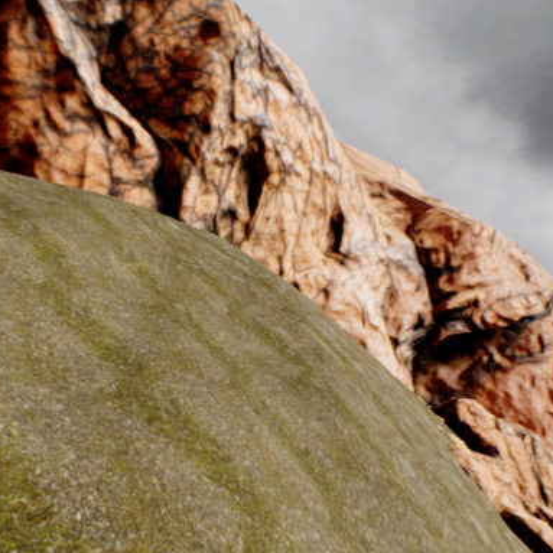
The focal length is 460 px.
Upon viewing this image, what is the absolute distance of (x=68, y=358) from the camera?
6965 millimetres

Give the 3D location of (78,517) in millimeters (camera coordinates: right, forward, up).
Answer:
(-1971, 4113, -2406)

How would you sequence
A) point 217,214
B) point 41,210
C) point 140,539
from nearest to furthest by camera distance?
point 140,539 < point 41,210 < point 217,214

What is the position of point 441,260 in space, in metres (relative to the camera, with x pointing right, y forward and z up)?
(12.09, 37.11, 0.85)

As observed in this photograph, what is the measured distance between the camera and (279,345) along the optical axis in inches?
533

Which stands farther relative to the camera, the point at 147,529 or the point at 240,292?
the point at 240,292

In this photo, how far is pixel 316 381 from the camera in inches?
491

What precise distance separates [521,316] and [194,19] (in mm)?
32226

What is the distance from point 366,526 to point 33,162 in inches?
706

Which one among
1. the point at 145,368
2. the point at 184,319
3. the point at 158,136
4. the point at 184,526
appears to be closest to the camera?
the point at 184,526

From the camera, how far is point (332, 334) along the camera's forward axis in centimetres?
1780

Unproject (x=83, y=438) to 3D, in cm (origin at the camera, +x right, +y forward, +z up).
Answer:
(-243, 532, -203)

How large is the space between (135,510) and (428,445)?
1288 cm

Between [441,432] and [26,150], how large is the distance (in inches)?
854

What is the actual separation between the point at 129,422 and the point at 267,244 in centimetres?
1988

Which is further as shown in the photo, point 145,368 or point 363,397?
point 363,397

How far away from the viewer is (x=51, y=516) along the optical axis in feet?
13.0

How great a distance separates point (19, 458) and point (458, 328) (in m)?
36.0

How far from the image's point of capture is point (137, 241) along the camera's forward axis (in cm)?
1452

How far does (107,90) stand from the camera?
21.9 m

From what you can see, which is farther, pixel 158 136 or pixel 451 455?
pixel 158 136

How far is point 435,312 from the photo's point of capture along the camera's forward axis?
119 feet

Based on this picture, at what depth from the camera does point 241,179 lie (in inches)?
936
